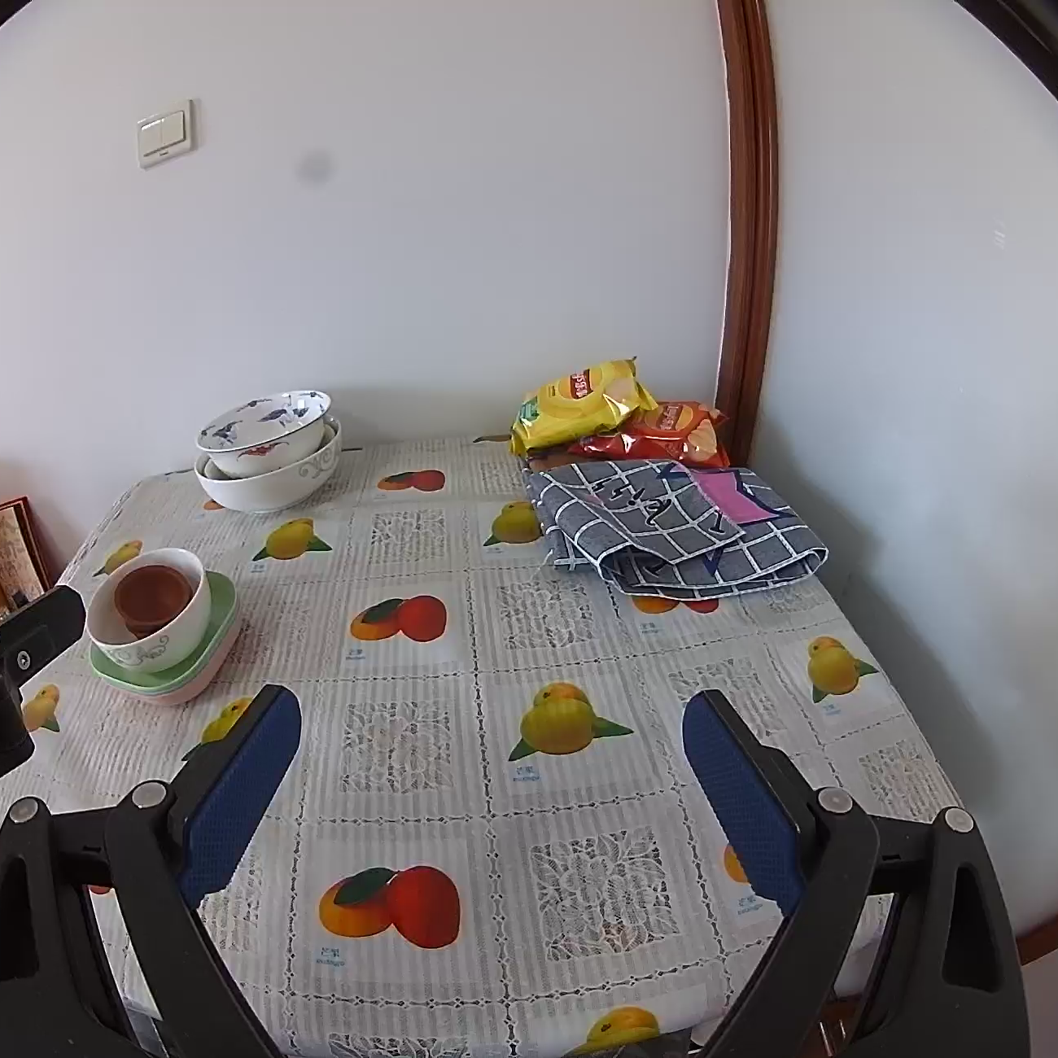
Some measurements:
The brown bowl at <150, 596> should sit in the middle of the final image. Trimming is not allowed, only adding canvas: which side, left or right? Left
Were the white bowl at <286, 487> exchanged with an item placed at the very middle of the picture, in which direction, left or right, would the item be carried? Left
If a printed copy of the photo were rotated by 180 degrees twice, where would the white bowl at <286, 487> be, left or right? Left
